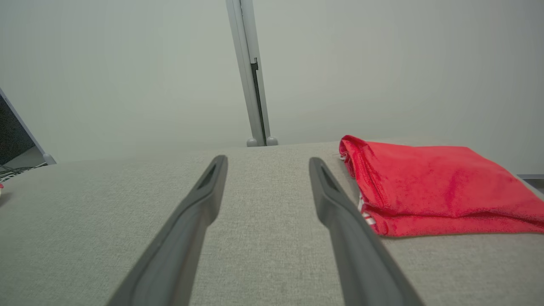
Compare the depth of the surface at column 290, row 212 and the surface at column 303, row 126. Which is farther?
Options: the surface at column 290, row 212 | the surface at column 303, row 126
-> the surface at column 303, row 126
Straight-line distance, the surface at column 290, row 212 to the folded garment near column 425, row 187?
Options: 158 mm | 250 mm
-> 158 mm
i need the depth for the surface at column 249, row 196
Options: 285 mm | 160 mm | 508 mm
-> 285 mm
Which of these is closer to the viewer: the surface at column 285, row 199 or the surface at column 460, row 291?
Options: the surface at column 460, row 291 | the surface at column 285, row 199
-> the surface at column 460, row 291
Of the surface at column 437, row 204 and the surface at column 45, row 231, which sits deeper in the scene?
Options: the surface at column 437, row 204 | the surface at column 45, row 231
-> the surface at column 45, row 231
